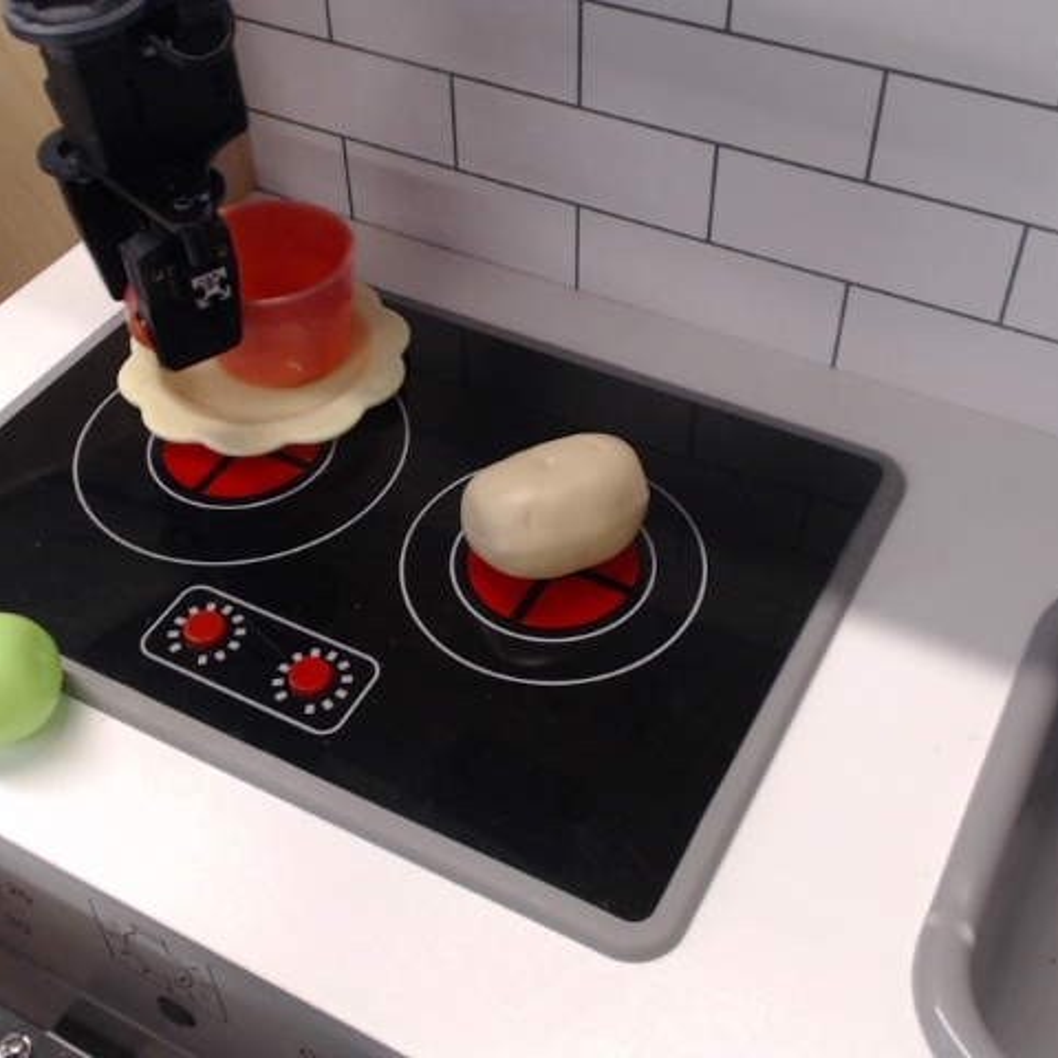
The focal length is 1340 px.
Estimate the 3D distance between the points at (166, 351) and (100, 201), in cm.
5.9
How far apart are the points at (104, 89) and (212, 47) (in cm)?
3.3
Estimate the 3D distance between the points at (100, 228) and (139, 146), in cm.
6.0
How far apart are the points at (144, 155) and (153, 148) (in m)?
0.003
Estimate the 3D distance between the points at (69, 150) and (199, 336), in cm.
6.9
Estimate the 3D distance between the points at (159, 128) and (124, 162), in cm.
1.4
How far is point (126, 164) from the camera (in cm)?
38.1
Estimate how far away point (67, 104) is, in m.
0.378
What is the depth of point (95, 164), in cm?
38.2
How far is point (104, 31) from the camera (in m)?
0.347
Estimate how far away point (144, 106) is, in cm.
37.4
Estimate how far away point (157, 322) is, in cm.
39.7
